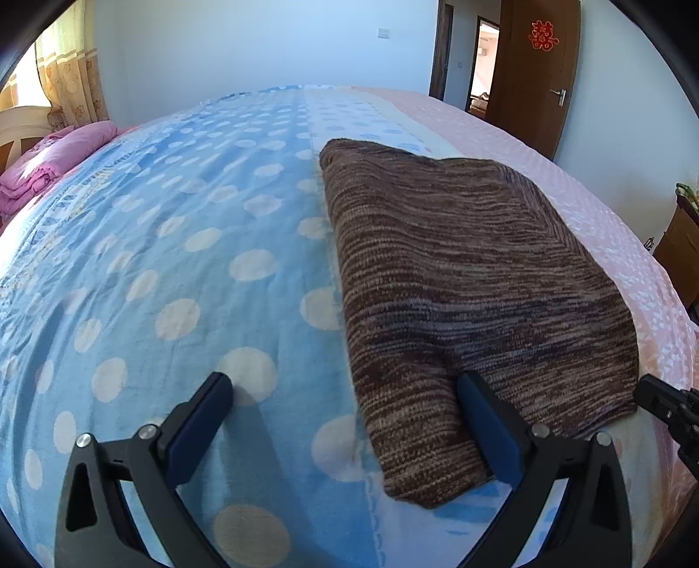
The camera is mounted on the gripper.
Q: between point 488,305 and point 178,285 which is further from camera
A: My answer is point 178,285.
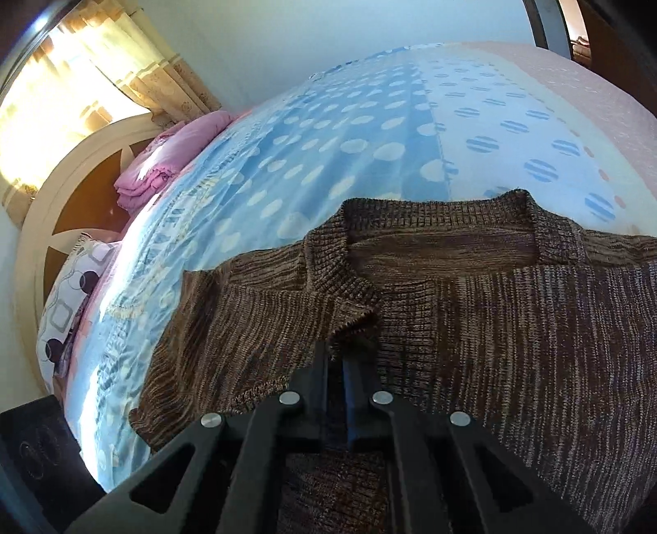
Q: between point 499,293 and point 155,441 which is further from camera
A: My answer is point 155,441.
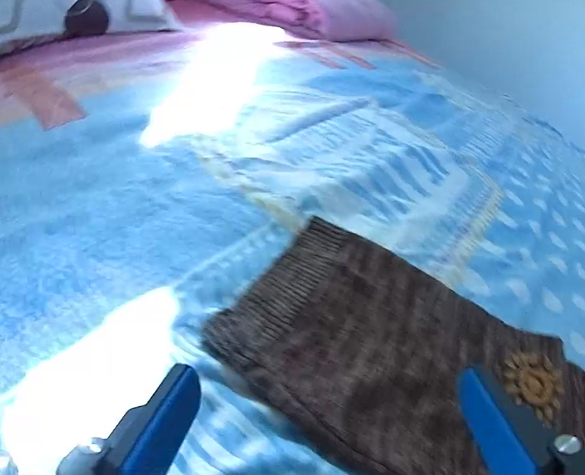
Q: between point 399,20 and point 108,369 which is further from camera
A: My answer is point 399,20.
